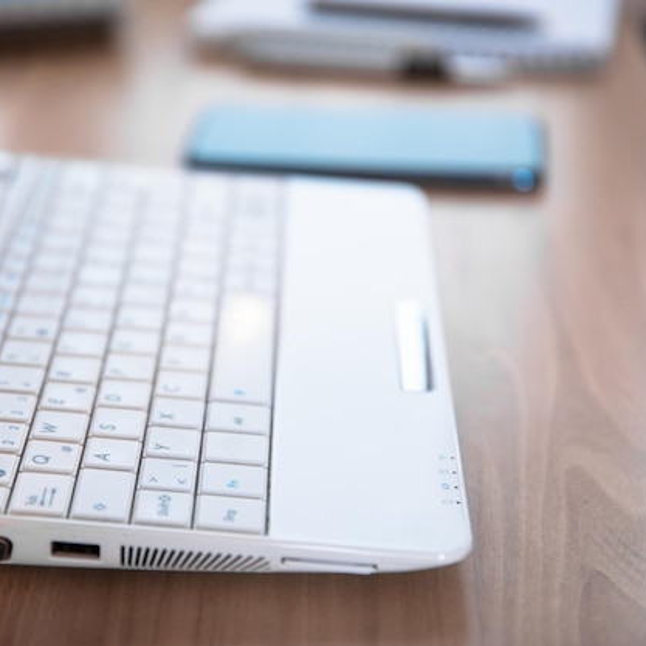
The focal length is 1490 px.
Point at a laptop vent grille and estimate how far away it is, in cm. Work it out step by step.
Location: (189, 560)
Opposite edges: (121, 556), (268, 564)
Span in the image = √((268 - 121)² + (564 - 556)²) = 147 px
Physical span ≈ 4.2 cm
Depth = focal length × physical span / span in the image = 1490 × 4.2 / 147 = 42.6 cm
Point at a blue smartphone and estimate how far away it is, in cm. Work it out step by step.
Location: (375, 143)
Opposite edges: (192, 137), (542, 152)
Span in the image = √((542 - 192)² + (152 - 137)²) = 350 px
Physical span ≈ 14.7 cm
Depth = focal length × physical span / span in the image = 1490 × 14.7 / 350 = 62.6 cm
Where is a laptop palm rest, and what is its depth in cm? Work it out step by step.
Location: (360, 380)
Opposite edges: (344, 185), (375, 547)
Span in the image = √((375 - 344)² + (547 - 185)²) = 363 px
Physical span ≈ 11.5 cm
Depth = focal length × physical span / span in the image = 1490 × 11.5 / 363 = 47.2 cm
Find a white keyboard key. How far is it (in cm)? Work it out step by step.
Location: (243, 350)
Opposite edges: (240, 402), (248, 293)
Span in the image = √((248 - 240)² + (402 - 293)²) = 109 px
Physical span ≈ 3.6 cm
Depth = focal length × physical span / span in the image = 1490 × 3.6 / 109 = 49.2 cm
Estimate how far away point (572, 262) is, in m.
0.57
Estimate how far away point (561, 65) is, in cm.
70.6
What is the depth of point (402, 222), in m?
0.56
